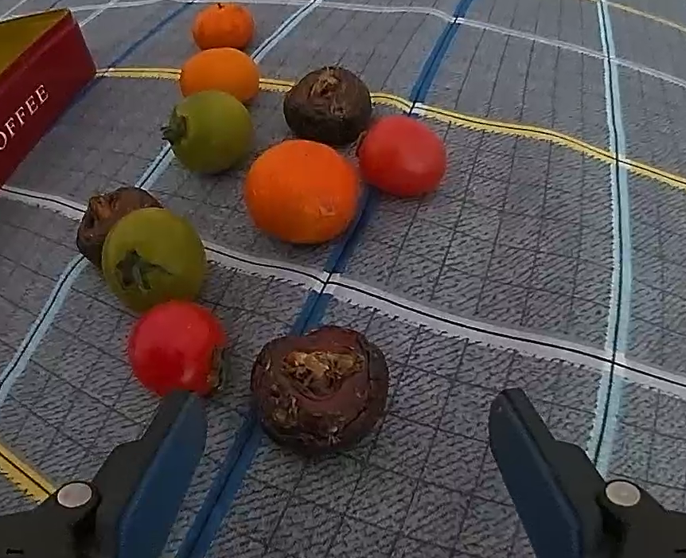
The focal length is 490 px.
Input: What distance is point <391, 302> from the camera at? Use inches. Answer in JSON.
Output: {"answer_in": 6.5}
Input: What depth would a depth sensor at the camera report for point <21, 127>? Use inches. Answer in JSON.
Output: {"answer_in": 8.9}
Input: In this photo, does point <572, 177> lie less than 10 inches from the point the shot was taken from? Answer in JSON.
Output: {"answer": true}
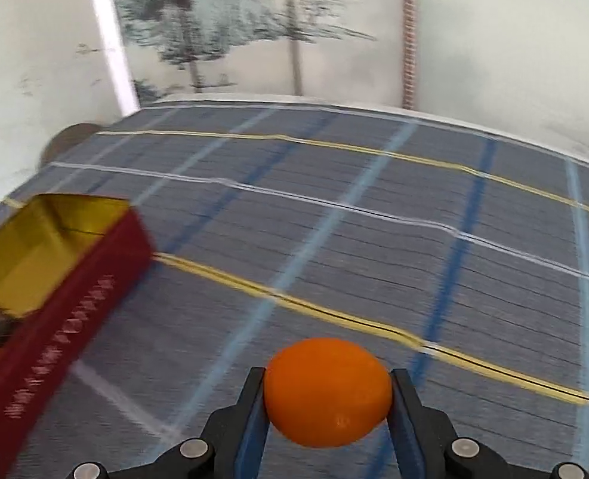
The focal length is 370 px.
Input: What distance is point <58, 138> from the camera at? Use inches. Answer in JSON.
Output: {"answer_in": 54.9}
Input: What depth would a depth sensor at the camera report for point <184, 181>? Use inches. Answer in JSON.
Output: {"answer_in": 14.8}
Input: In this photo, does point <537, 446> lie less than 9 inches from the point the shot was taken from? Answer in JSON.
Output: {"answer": true}
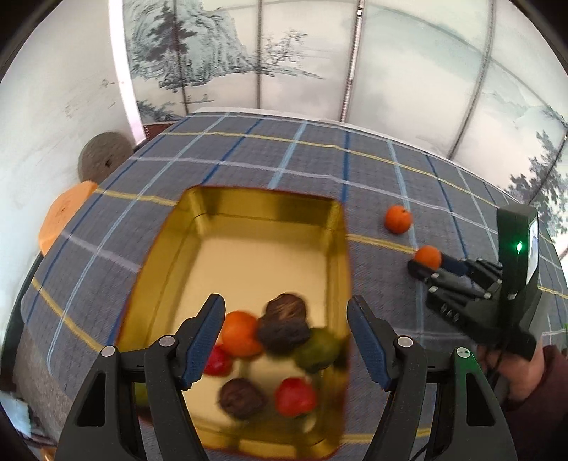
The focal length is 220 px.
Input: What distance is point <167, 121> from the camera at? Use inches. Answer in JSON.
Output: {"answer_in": 46.3}
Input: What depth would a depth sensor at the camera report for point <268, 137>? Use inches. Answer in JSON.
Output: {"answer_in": 15.8}
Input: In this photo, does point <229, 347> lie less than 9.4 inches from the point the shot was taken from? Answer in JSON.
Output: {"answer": true}
